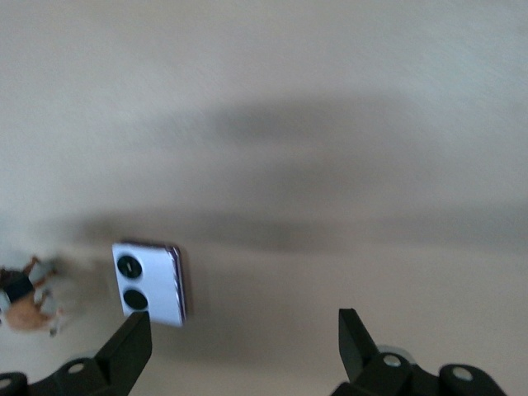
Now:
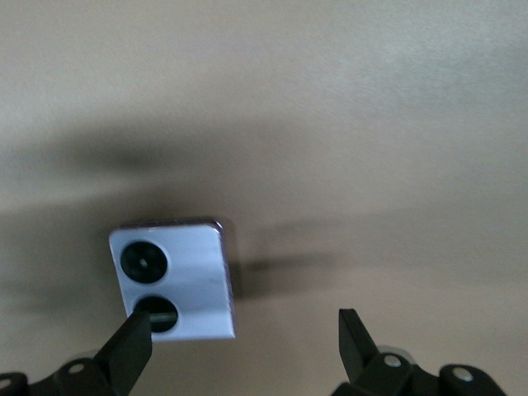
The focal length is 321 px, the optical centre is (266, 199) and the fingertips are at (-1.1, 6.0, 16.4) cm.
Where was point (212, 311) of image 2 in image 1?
[168, 306]
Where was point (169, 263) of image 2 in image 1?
[143, 272]
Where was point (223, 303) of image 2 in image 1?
[175, 301]
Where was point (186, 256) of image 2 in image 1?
[151, 267]
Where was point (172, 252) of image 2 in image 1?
[145, 265]
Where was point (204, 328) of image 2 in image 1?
[164, 317]
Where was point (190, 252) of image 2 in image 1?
[154, 265]
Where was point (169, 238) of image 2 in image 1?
[143, 256]
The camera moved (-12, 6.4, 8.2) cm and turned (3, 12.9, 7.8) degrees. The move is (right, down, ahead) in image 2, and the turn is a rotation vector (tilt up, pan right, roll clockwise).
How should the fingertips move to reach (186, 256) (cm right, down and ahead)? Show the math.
In image 1: (151, 267)
Lens distortion: small
With the camera's turn undone = (151, 267) rotated by (-3, -12.9, -7.8) degrees = (72, 316)
Disparity in x = 72 - 186 = -114 px
Pixels from centre = 72 - 266 = -194 px
Depth = (focal length · move right - pixels from centre · move ahead) / disparity = (321 · (-12) - (-194) · 8.2) / (-114) = (-3852 - (-1590.8)) / (-114) = -2261.2 / (-114) = 19.8 cm
Right of the camera = (x - centre x) · depth / focal length = (186 - 266) · 19.8 / 321 = -4.9 cm
Down from the camera = (y - centre y) · depth / focal length = (256 - 199) · 19.8 / 321 = 3.5 cm
From the fingertips = (right, down, depth) - fingertips = (-4.9, 3.5, 19.8) - (-1.1, 6.0, 16.4) = (-3.8, -2.5, 3.4) cm
Between the fingers? no
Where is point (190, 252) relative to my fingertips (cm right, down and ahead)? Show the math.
In image 1: (154, 265)
Lens distortion: small
With the camera's turn undone = (154, 265) rotated by (-3, -12.9, -7.8) degrees = (75, 313)
Disparity in x = 75 - 190 = -115 px
Pixels from centre = 75 - 266 = -191 px
Depth = (focal length · move right - pixels from centre · move ahead) / disparity = (321 · (-12) - (-191) · 8.2) / (-115) = (-3852 - (-1566.2)) / (-115) = -2285.8 / (-115) = 19.9 cm
Right of the camera = (x - centre x) · depth / focal length = (190 - 266) · 19.9 / 321 = -4.7 cm
Down from the camera = (y - centre y) · depth / focal length = (252 - 199) · 19.9 / 321 = 3.3 cm
From the fingertips = (right, down, depth) - fingertips = (-4.7, 3.3, 19.9) - (-1.1, 6.0, 16.4) = (-3.6, -2.7, 3.5) cm
Between the fingers? no
